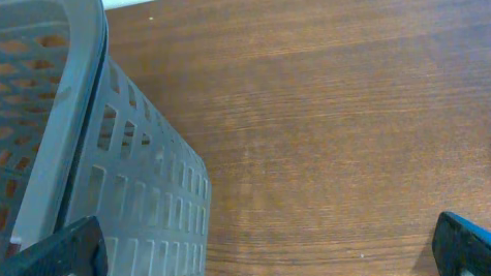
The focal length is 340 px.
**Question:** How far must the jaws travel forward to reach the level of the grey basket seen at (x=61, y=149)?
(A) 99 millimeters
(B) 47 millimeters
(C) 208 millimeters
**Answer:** (B)

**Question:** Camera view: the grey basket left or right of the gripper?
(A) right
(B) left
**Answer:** (B)

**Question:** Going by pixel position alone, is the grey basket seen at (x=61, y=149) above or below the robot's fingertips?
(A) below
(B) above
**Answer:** (B)

